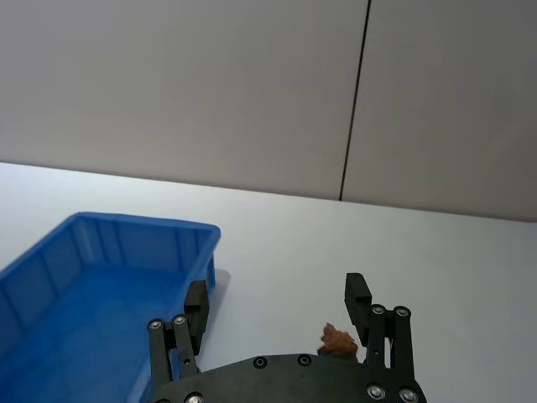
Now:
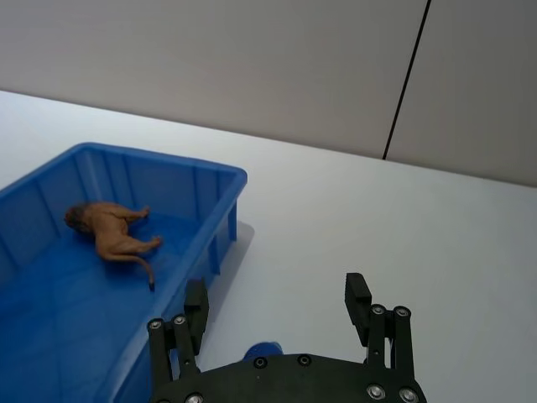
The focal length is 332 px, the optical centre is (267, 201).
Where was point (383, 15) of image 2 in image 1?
[323, 86]
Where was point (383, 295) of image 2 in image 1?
[342, 320]
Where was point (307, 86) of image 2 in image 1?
[267, 144]
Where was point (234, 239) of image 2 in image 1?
[213, 286]
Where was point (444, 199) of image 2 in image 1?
[391, 232]
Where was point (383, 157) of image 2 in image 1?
[339, 198]
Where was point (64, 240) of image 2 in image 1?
[63, 301]
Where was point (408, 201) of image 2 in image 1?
[361, 237]
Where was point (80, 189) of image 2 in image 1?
[75, 254]
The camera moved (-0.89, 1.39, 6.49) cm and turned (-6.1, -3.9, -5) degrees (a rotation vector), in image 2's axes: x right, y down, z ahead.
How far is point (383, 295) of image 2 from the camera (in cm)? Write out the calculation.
In image 1: (342, 320)
Lens distortion: small
Without the rotation = (342, 320) rotated by (6.1, 3.9, 5) degrees = (354, 290)
Shift in x = 354 - 383 = -29 px
Pixels from centre = 354 - 267 = 87 px
Depth = (focal length * move right - pixels from centre * move ahead) / shift = (332 * (-0.89) - 87 * 6.49) / (-29) = (-295.48 - 564.63) / (-29) = -860.11 / (-29) = 29.7 cm
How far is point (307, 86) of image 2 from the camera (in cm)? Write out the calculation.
In image 1: (267, 144)
Lens distortion: small
Without the rotation = (267, 144) rotated by (6.1, 3.9, 5) degrees = (297, 108)
Shift in y = 108 - 86 = 22 px
Pixels from centre = 108 - 201 = -93 px
Depth = (focal length * move down - pixels from centre * move ahead) / shift = (332 * 1.39 - (-93) * 6.49) / 22 = (461.48 - (-603.57)) / 22 = 1065.05 / 22 = 48.4 cm
